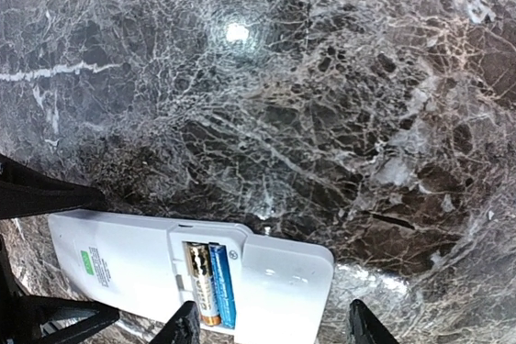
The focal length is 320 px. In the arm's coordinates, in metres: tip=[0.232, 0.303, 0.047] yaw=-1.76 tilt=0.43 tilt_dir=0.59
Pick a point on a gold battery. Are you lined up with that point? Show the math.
Gold battery: at (199, 257)
Going straight down, the gripper lands at: (291, 281)
Gap right in the picture ≈ -0.039 m
Gap up in the picture ≈ 0.005 m
Picture right, in the arm's axes = (cos(yaw), sin(yaw)) = (cos(-1.76), sin(-1.76)) = (-0.188, -0.982)
Picture up, in the arm's axes = (-sin(yaw), cos(yaw)) = (0.982, -0.188)
Move = gap right × picture right + gap up × picture up = -0.039 × (-0.188, -0.982) + 0.005 × (0.982, -0.188) = (0.012, 0.037) m
Target = tip + move = (0.232, 0.303) + (0.012, 0.037) = (0.244, 0.340) m
Length of the move = √(0.012² + 0.037²) = 0.039 m
Lined up (within 0.02 m)? 0.039 ≥ 0.02, so no
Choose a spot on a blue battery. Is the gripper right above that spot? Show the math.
Blue battery: at (223, 288)
Going straight down, the gripper lands at: (291, 281)
Gap right in the picture ≈ -0.029 m
Gap up in the picture ≈ -0.009 m
Picture right, in the arm's axes = (cos(yaw), sin(yaw)) = (cos(-1.76), sin(-1.76)) = (-0.188, -0.982)
Picture up, in the arm's axes = (-sin(yaw), cos(yaw)) = (0.982, -0.188)
Move = gap right × picture right + gap up × picture up = -0.029 × (-0.188, -0.982) + (-0.009) × (0.982, -0.188) = (-0.003, 0.030) m
Target = tip + move = (0.232, 0.303) + (-0.003, 0.030) = (0.229, 0.333) m
Length of the move = √((-0.003)² + 0.030²) = 0.030 m
Lined up (within 0.02 m)? 0.030 ≥ 0.02, so no
